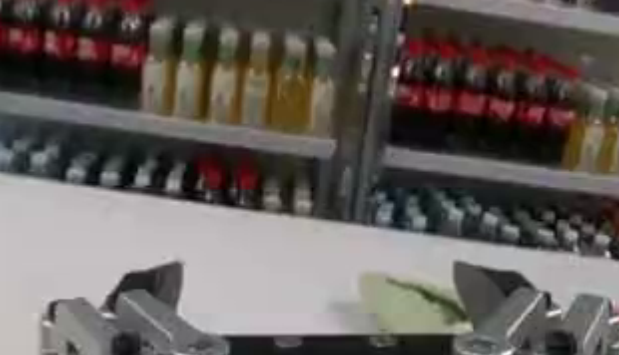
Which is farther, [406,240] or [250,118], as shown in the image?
[250,118]

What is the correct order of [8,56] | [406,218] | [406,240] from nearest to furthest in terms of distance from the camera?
[406,240] → [8,56] → [406,218]

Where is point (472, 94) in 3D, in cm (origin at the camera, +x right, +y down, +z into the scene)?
(36.2, -18.8, 147.6)

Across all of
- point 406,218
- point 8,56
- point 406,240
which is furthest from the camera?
point 406,218

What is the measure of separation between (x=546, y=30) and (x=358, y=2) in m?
0.622

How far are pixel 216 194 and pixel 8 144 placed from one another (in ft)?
1.633

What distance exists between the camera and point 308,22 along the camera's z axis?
1.663 meters

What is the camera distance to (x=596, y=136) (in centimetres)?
151.1

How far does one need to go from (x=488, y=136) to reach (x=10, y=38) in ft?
3.498

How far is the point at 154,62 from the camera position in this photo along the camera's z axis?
137.9cm

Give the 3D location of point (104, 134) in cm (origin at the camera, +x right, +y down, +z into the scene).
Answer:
(-50.9, -10.8, 161.4)

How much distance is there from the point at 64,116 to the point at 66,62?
116mm

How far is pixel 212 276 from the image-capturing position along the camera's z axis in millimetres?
558

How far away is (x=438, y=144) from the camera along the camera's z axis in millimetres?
1503

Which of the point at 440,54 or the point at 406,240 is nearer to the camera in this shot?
the point at 406,240

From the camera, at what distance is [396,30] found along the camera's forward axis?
4.276 ft

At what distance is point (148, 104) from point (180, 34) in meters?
0.171

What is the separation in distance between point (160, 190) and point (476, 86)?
73.7cm

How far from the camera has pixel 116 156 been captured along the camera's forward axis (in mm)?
1562

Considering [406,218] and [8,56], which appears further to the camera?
[406,218]

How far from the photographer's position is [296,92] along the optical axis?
4.711 ft

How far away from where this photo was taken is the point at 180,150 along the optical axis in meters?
1.624

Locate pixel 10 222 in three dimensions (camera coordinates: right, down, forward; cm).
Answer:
(-26.6, 3.9, 58.1)
